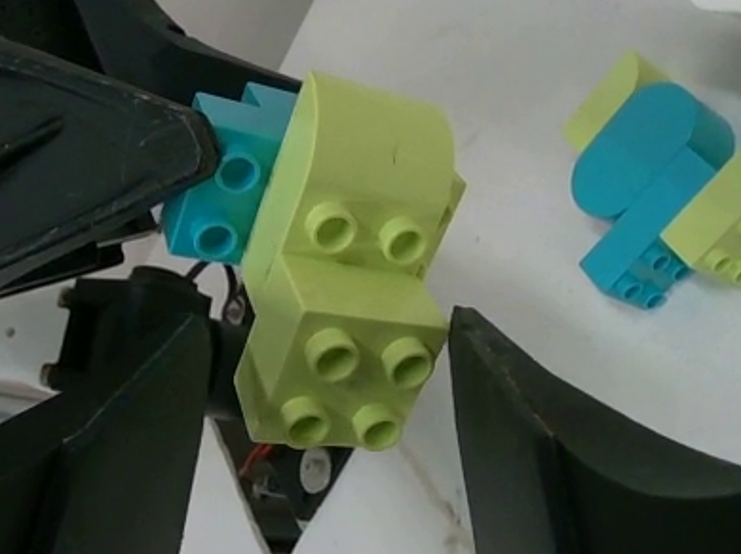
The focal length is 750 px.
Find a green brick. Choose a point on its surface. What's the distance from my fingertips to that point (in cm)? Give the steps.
Where the fingertips would meet: pixel (329, 326), depth ≈ 14.9 cm
Green brick: pixel (358, 257), depth ≈ 14.9 cm
Ahead = object depth - fingertip depth = 14.9 - 14.9 = 0.0 cm
Right of the fingertips ≈ 0.6 cm
Down from the fingertips ≈ -1.4 cm
Straight-line distance = √(ahead² + right² + down²) = √(0.0² + 0.6² + (-1.4)²) = 1.5 cm
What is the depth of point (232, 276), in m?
0.593
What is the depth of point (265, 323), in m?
0.145
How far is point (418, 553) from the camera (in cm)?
37.4
